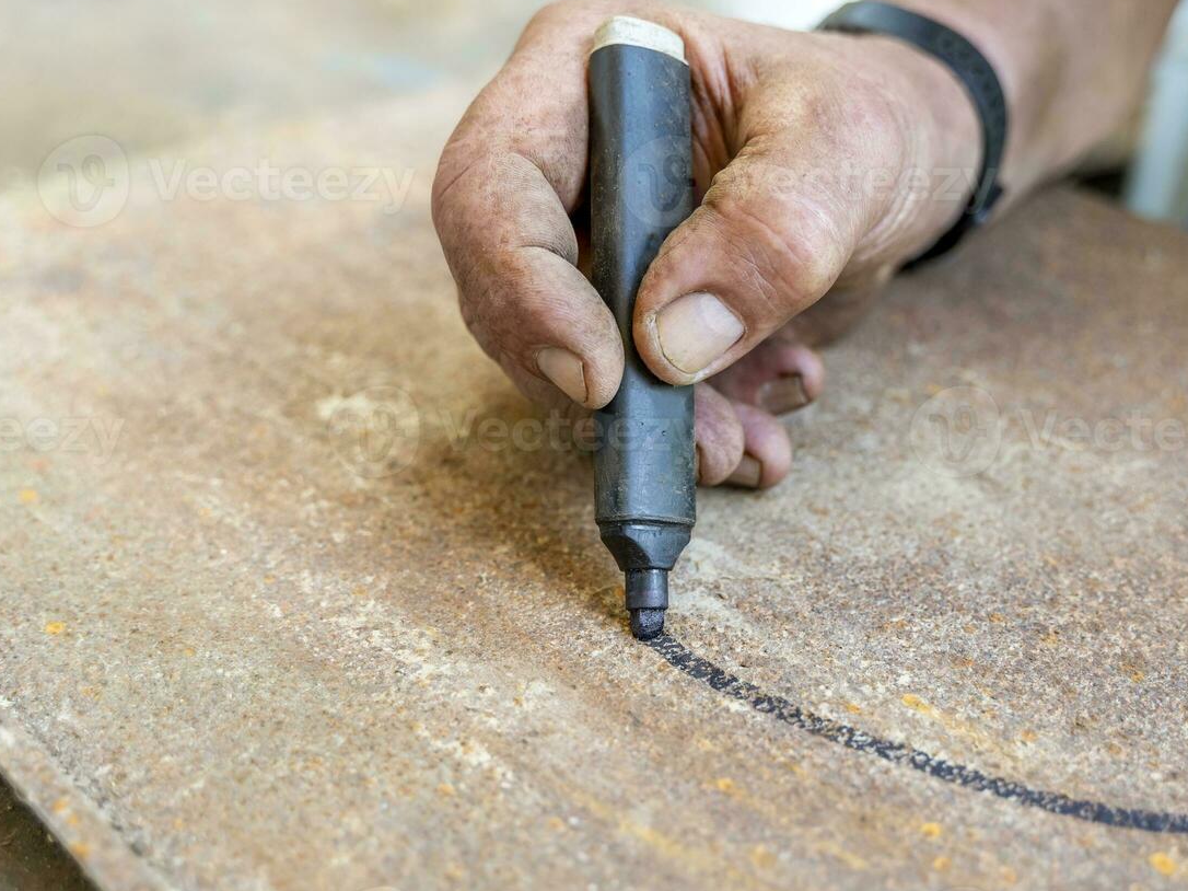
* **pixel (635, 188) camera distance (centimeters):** 30.0
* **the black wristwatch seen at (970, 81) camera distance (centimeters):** 38.1
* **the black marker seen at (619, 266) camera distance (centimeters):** 29.8
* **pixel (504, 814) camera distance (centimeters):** 26.3
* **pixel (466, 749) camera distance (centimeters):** 27.4
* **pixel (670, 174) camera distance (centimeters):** 30.3
